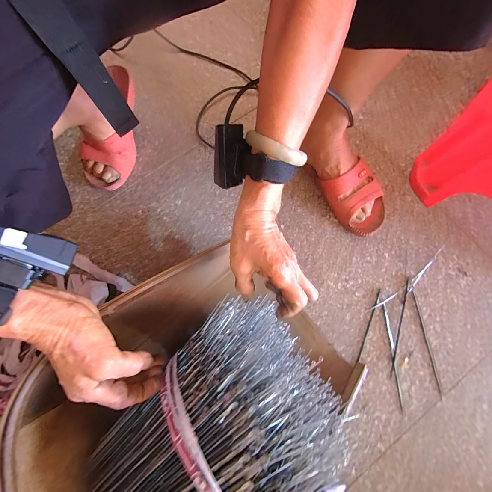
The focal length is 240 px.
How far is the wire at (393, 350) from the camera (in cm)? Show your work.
Opposite edges: (385, 303), (402, 412)
True size ~ 17.9 cm
Size in pixels = sqrt((402 - 385)**2 + (412 - 303)**2) = 110 px
Depth = focal length * true size / size in pixels = 240 * 17.9 / 110 = 39.1 cm
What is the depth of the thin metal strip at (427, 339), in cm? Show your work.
Opposite edges: (412, 290), (442, 397)
True size ~ 18.1 cm
Size in pixels = sqrt((442 - 412)**2 + (397 - 290)**2) = 111 px
Depth = focal length * true size / size in pixels = 240 * 18.1 / 111 = 39.1 cm
